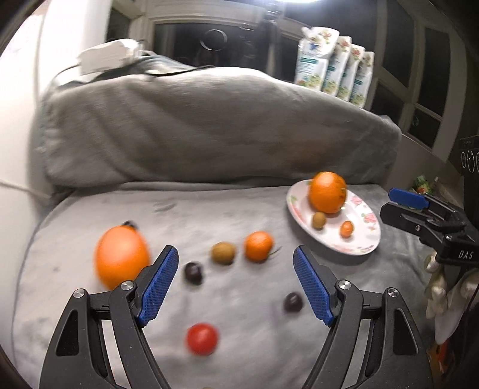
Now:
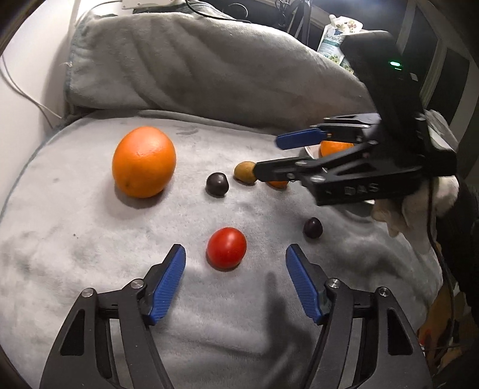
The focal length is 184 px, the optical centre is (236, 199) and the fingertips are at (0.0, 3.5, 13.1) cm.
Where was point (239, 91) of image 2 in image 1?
[210, 153]
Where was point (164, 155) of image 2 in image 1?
[136, 258]
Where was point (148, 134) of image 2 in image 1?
[118, 239]
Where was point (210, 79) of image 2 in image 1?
[177, 147]
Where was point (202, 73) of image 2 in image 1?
[168, 141]
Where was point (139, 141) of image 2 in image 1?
[111, 249]
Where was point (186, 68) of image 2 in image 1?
[152, 139]
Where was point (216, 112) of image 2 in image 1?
[193, 175]
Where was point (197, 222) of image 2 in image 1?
[177, 313]
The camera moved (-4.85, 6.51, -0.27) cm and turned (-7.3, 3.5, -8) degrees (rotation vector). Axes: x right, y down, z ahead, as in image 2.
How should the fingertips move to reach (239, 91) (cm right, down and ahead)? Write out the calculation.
In image 1: (210, 153)
Lens distortion: significant, but it mostly cancels in the depth
Corrected for the turn = (210, 153) rotated by (7.3, -3.5, 8) degrees = (206, 122)
Parallax in x = 206 - 239 = -33 px
Pixels from centre = 206 - 236 = -30 px
Depth = (focal length * move right - pixels from centre * move ahead) / parallax = (184 * (-4.85) - (-30) * (-0.27)) / (-33) = (-892.4 - 8.1) / (-33) = -900.5 / (-33) = 27.3 cm
Right of the camera ≈ 0.5 cm
Down from the camera ≈ -18.1 cm
Offset = (right, down, depth) - fingertips = (0.5, -18.1, 27.3) - (0.0, 3.5, 13.1) = (0.5, -21.6, 14.2) cm
Would the fingertips close on that exact spot? no
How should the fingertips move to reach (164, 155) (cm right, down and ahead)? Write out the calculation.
In image 1: (136, 258)
Lens distortion: too large to triangulate
Estimated depth ≈ 15.1 cm
Right of the camera ≈ -6.4 cm
Down from the camera ≈ -3.9 cm
Offset = (right, down, depth) - fingertips = (-6.4, -3.9, 15.1) - (0.0, 3.5, 13.1) = (-6.4, -7.4, 2.0) cm
Would the fingertips close on that exact spot? no
